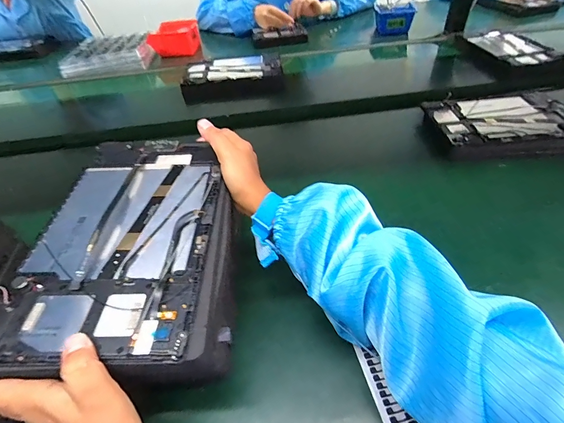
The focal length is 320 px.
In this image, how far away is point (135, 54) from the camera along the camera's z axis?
0.84 meters

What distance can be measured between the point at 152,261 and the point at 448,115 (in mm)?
562

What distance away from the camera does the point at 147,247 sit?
269 millimetres

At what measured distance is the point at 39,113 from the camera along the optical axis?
1.20m

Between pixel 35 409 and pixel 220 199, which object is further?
pixel 220 199

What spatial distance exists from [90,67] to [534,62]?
111.9 centimetres

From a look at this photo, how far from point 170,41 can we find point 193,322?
931 mm

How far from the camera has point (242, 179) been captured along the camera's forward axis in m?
0.32

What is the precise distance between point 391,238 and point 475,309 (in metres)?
0.09

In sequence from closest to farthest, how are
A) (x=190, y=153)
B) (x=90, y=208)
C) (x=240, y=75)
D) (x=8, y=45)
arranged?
1. (x=90, y=208)
2. (x=190, y=153)
3. (x=240, y=75)
4. (x=8, y=45)

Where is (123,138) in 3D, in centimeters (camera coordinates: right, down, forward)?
(-28.6, -13.2, 57.7)

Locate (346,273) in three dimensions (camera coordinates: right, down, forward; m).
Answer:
(0.053, 0.050, 0.255)

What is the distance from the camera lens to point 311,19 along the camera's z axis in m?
1.09

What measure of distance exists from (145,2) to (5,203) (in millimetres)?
1530

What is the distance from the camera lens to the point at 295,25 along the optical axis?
945mm

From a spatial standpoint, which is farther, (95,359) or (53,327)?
(53,327)

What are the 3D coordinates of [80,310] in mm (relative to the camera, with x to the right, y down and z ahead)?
(-145, 71, 232)

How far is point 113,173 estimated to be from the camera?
33.4 cm

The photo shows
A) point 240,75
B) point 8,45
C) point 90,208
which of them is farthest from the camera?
point 8,45

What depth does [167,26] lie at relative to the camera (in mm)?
976

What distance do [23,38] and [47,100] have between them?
21.3 centimetres

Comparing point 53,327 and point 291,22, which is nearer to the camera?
point 53,327

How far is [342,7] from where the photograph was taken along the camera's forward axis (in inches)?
40.93
